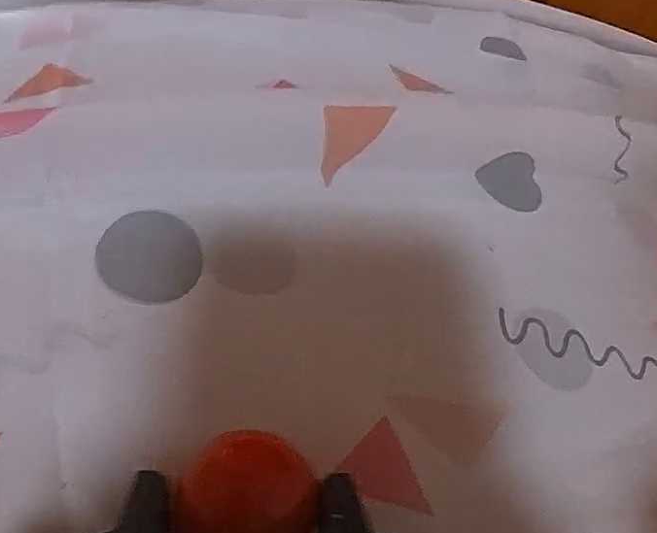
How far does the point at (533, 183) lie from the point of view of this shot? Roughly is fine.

9 inches

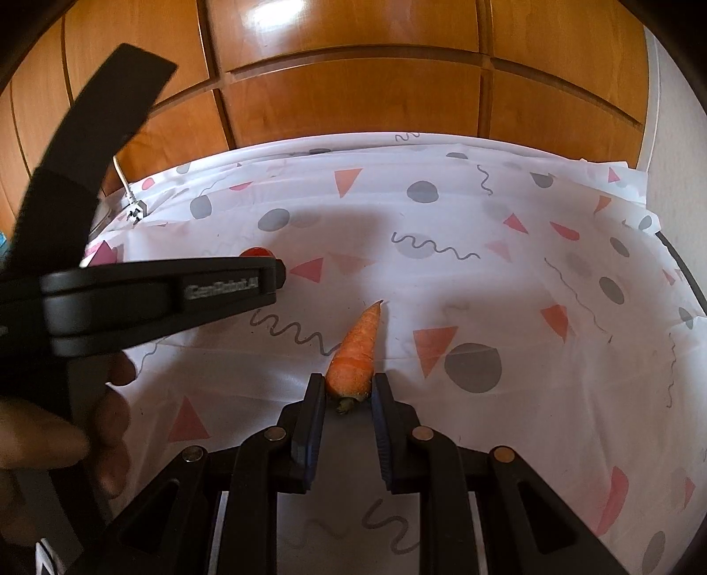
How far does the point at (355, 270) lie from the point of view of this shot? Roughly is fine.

7 inches

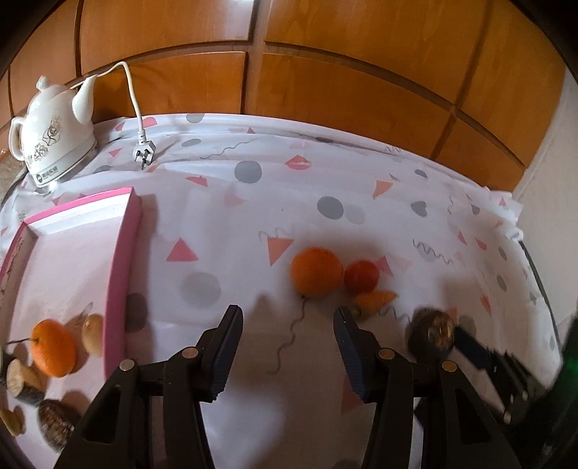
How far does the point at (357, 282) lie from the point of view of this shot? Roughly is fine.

6 inches

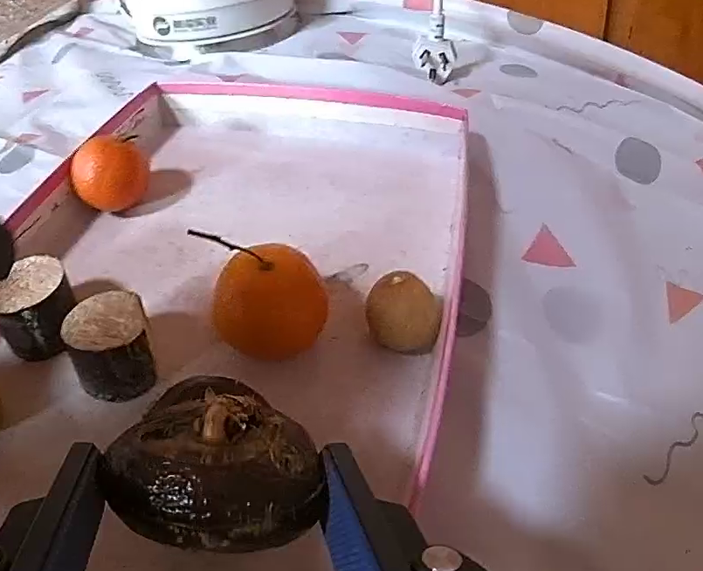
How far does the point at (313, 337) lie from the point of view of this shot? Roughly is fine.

7 inches

